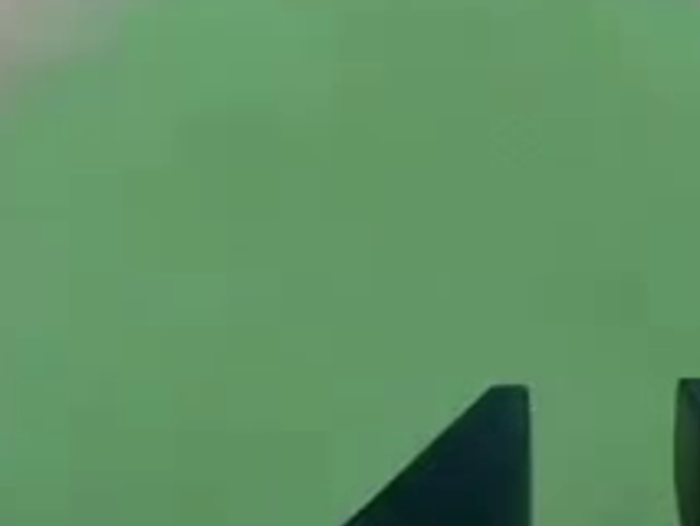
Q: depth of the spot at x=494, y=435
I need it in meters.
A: 0.091 m
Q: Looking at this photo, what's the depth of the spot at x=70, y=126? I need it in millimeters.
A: 196 mm
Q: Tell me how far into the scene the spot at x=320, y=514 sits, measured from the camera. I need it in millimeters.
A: 164 mm
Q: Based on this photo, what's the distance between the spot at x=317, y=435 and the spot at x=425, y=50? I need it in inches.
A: 2.8 in
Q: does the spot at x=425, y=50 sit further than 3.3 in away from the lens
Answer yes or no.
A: Yes
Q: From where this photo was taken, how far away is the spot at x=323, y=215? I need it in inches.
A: 7.2 in
